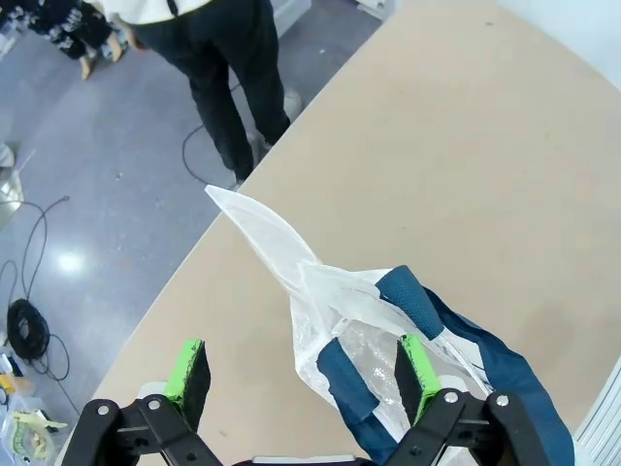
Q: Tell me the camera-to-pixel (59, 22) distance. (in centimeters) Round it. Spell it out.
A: One hundred thirty-three centimetres.
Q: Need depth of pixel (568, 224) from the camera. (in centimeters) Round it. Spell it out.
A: Thirty-eight centimetres.
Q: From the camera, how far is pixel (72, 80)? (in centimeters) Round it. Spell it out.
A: One hundred seventy-seven centimetres.
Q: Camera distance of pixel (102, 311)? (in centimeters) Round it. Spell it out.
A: One hundred forty-one centimetres.
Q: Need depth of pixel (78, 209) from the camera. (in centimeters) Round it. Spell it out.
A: One hundred fifty-four centimetres.
